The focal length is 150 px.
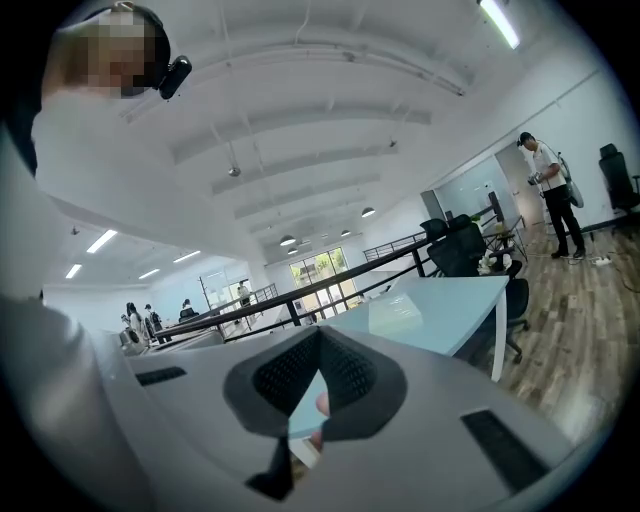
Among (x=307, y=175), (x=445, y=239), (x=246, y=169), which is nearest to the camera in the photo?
(x=445, y=239)

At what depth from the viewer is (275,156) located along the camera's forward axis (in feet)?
10.032

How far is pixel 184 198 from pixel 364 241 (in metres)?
7.180

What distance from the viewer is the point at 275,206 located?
189.55 inches

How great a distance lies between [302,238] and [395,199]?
4.346 meters

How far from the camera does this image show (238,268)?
5.207m

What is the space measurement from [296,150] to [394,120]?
2353 mm

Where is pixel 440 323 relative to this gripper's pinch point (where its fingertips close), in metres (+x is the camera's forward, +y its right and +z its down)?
(0.387, 0.513, 0.252)

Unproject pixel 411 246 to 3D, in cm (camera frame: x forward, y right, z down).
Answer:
(150.4, 100.9, -4.8)

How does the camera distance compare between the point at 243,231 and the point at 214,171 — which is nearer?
the point at 214,171

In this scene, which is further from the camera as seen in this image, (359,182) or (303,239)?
(303,239)

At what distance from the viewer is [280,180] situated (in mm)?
3962

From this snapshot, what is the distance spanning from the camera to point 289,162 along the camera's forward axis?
3423 mm

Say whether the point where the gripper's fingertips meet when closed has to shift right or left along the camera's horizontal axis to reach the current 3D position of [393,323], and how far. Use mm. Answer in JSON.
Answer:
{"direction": "right", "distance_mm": 336}

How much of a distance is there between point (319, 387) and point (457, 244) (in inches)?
61.93

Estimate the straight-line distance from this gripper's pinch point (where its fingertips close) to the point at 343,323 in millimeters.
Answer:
924

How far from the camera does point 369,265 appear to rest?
1398 mm

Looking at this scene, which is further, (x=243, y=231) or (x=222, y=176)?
(x=243, y=231)

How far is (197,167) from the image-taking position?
7.475 feet

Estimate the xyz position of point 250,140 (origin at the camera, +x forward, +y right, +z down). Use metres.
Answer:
(2.310, -1.301, -2.079)

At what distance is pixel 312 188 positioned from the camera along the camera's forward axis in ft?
16.432

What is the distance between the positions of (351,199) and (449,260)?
6.083 m

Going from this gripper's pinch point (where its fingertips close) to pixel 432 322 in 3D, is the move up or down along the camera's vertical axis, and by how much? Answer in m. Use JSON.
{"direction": "down", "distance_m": 0.260}

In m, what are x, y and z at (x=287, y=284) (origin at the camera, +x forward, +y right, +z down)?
(6.914, -1.518, 1.589)

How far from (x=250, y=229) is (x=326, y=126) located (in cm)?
462.4

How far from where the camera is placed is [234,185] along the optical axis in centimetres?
328.1

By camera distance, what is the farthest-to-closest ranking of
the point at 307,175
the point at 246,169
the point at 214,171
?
1. the point at 307,175
2. the point at 246,169
3. the point at 214,171
